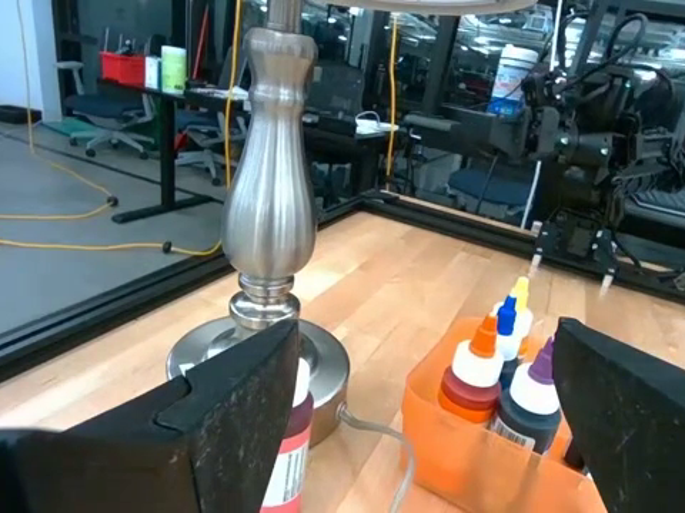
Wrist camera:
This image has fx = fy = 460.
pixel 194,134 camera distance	12.8 ft.
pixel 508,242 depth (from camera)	2.5 ft.
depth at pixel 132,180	11.9 ft.
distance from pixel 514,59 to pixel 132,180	10.1 ft.
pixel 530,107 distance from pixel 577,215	0.7 ft.
